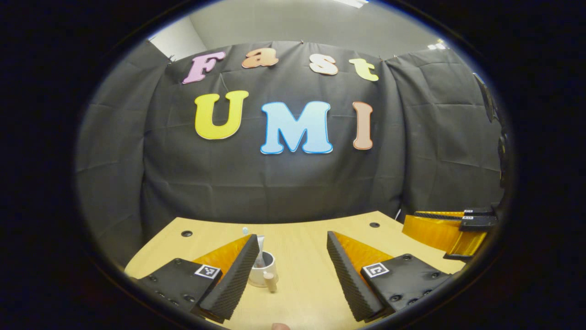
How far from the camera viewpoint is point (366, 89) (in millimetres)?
818

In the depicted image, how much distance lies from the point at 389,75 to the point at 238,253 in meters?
1.33

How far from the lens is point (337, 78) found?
31.91 inches

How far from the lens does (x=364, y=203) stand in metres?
0.86

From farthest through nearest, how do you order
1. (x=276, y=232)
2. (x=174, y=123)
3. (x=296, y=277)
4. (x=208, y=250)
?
1. (x=174, y=123)
2. (x=276, y=232)
3. (x=208, y=250)
4. (x=296, y=277)

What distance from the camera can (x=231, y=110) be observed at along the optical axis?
2.597ft

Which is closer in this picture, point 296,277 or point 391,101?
point 296,277

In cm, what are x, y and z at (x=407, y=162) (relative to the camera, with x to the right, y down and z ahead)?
(79.8, -5.0, 79.0)

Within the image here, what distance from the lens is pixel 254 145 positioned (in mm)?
806

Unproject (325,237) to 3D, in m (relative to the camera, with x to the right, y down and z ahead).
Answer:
(0.142, 0.345, 0.567)

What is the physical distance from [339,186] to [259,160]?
1.630ft

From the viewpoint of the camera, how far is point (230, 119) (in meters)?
0.80

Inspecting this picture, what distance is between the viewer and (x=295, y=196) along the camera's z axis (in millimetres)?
828

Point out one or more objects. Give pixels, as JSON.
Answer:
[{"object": "cup", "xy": [265, 269]}]

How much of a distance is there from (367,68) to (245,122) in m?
1.07

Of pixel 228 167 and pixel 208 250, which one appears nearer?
pixel 208 250

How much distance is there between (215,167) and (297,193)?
0.52 m

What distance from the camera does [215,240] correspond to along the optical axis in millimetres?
493
